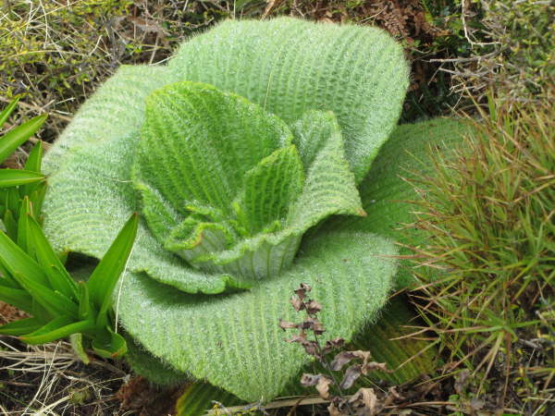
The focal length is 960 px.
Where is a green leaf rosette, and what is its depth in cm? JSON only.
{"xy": [235, 193], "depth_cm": 117.7}
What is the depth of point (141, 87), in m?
1.256
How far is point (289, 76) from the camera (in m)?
1.188
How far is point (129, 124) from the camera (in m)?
1.219
